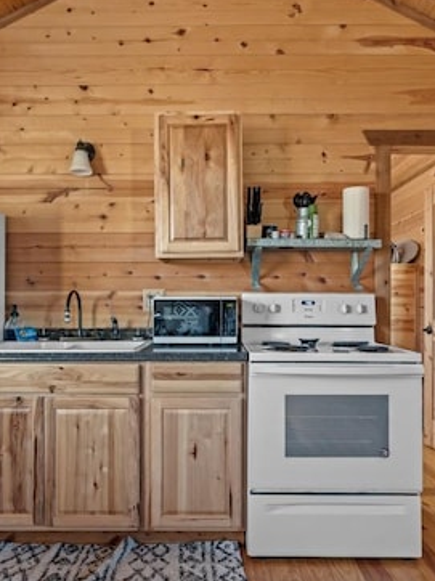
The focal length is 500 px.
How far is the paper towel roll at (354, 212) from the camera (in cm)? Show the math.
Edge pixels: (355, 185), (355, 239)
Actual span: about 30.3 cm
Apparent span = 239 - 185 = 54 px
Distance from the camera = focal length * actual span / apparent span = 500 * 30.3 / 54 = 280.6 cm
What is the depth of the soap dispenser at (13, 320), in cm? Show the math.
Edge pixels: (14, 304), (11, 340)
Actual span: about 21.3 cm
Apparent span = sqrt((14 - 11)^2 + (340 - 304)^2) = 36 px
Distance from the camera = focal length * actual span / apparent span = 500 * 21.3 / 36 = 295.8 cm
